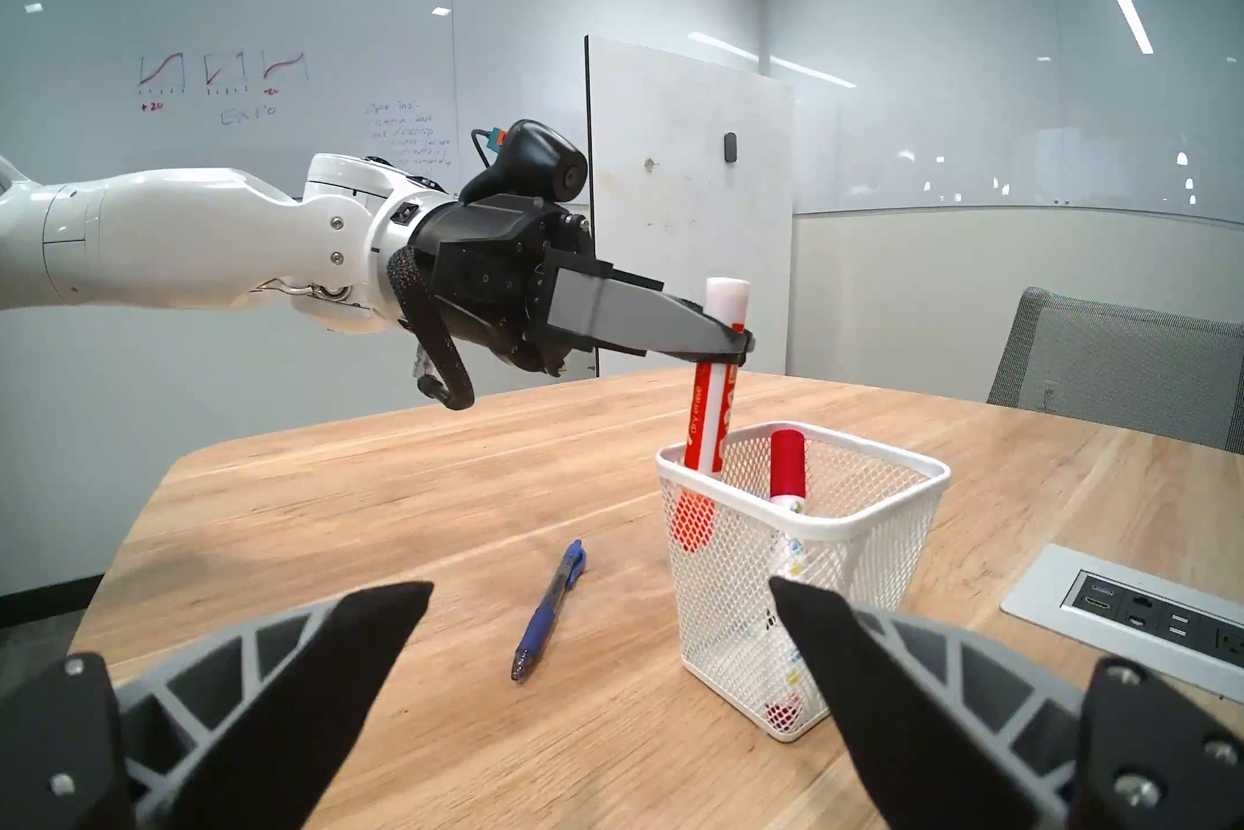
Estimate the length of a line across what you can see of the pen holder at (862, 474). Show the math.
Real size ≈ 13.6 cm
Edge pixels: (716, 692), (818, 427)
Apparent size = sqrt((818 - 716)^2 + (692 - 427)^2) = 284 px
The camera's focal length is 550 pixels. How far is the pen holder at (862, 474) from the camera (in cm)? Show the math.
Depth = focal length * real size / apparent size = 550 * 13.6 / 284 = 26.3 cm
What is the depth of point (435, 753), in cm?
22.0
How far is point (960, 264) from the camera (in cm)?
222.1
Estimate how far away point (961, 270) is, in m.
2.23
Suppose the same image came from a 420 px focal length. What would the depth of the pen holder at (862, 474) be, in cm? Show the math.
Depth = focal length * real size / apparent size = 420 * 13.6 / 284 = 20.1 cm
